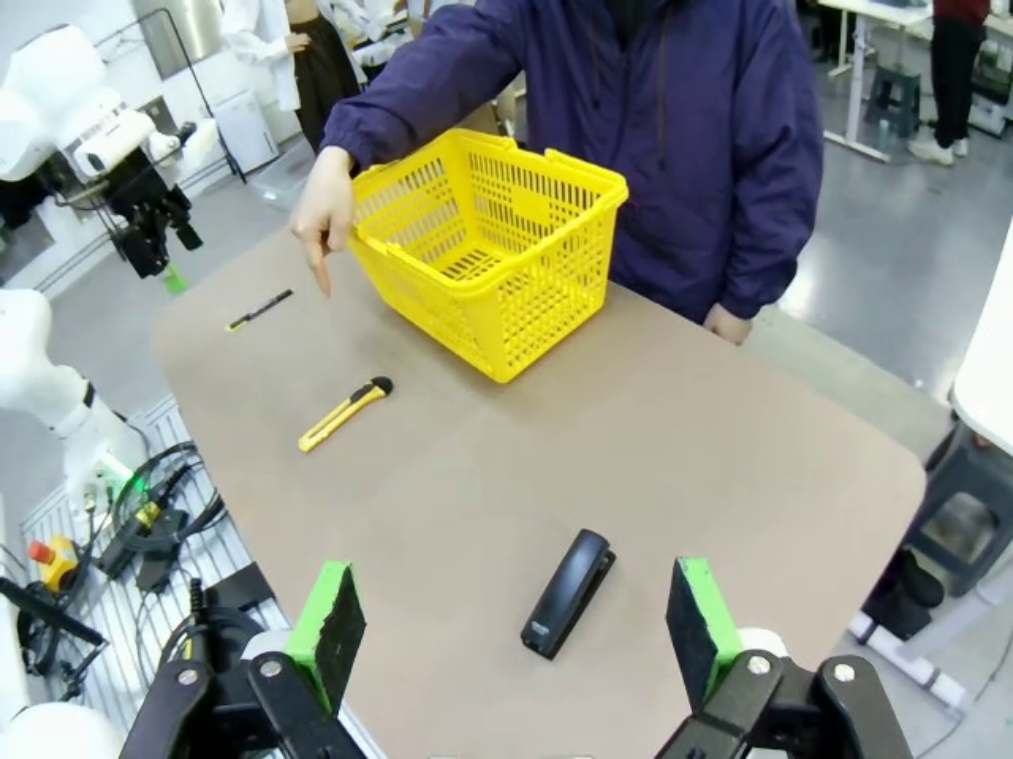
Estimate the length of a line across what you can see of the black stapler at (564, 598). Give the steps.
Actual size ≈ 11.7 cm
Endpoints: (533, 651), (602, 537)
Apparent size = √((602 − 533)² + (651 − 537)²) = 133 px
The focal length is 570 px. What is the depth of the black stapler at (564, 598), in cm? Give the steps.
Depth = focal length × actual size / apparent size = 570 × 11.7 / 133 = 50.1 cm
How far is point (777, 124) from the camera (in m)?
0.547
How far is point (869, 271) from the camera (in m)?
1.987
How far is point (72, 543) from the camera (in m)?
0.797
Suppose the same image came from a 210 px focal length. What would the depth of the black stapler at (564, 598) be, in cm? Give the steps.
Depth = focal length × actual size / apparent size = 210 × 11.7 / 133 = 18.5 cm
